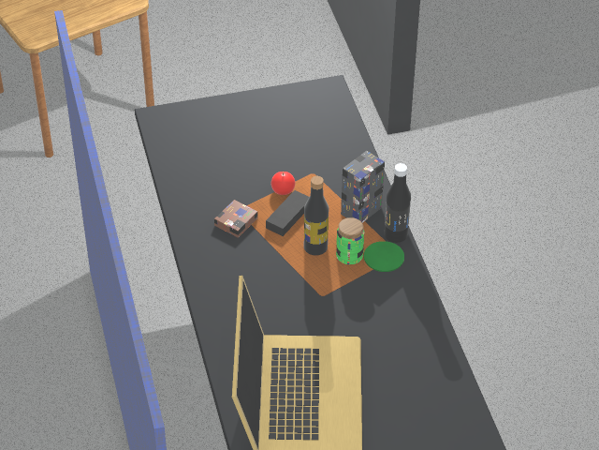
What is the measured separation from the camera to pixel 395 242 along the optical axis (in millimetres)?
3784

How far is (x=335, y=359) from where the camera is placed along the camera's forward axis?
3.502 metres

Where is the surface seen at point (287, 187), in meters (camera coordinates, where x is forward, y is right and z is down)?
(3.863, -0.030, -0.098)

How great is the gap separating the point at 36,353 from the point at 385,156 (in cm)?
133.7

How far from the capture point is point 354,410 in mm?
3399

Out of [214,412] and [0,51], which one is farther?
[0,51]

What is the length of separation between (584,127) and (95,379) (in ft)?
6.155

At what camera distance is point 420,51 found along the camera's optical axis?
5.307 meters

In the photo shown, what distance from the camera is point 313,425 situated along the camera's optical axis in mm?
3367

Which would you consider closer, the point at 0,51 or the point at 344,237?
the point at 344,237

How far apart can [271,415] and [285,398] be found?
0.058 m

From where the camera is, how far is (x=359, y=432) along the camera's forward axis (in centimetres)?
335.5

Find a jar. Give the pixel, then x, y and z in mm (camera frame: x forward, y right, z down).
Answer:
[350,241], at (3663, 124, 40)

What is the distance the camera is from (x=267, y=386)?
3.444m

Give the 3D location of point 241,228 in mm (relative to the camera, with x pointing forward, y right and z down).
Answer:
(3786, -145, 8)

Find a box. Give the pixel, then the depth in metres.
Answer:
(362, 187), 3.734 metres

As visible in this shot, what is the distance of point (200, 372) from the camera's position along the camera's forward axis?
4.283 meters

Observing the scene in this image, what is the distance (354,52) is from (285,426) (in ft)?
7.089

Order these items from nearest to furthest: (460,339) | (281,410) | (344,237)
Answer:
(281,410), (344,237), (460,339)
